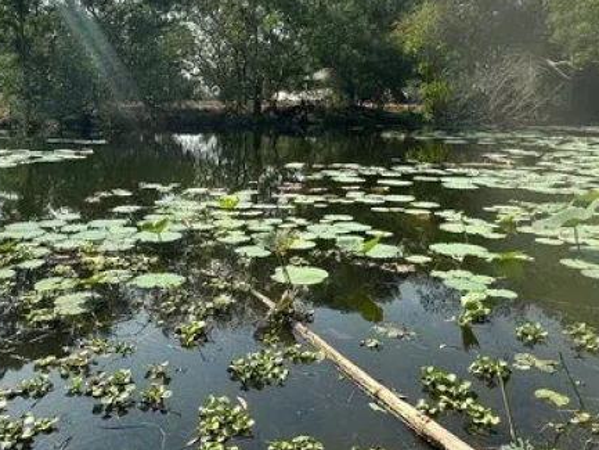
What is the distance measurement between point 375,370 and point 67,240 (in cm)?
330

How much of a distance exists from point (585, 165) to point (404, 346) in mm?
8249

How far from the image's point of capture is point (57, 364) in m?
3.30

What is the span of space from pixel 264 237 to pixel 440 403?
2529 mm

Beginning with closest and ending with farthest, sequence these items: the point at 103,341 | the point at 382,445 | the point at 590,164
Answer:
the point at 382,445 < the point at 103,341 < the point at 590,164

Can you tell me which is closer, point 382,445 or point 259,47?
point 382,445

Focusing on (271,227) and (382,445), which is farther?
(271,227)

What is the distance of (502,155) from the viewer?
12.3 meters

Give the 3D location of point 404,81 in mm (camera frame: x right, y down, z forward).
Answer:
(4222, -6168, 22540)

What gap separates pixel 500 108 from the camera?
21.6m

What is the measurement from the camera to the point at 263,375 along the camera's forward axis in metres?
3.33

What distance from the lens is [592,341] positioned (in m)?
3.93

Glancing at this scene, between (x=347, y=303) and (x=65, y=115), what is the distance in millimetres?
19103

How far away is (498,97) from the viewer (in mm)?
21474

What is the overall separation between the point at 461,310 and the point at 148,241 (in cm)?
318

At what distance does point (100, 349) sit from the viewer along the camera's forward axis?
351cm

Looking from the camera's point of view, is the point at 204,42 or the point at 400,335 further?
the point at 204,42

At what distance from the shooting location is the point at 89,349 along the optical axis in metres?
3.51

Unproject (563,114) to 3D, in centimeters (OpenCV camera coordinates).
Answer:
(1004, -455, 2211)

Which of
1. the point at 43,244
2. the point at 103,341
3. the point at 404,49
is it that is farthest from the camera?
the point at 404,49

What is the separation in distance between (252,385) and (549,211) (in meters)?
4.68

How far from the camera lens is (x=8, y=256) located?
16.2ft

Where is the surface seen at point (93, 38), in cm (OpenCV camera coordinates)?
(-853, -773, 2027)
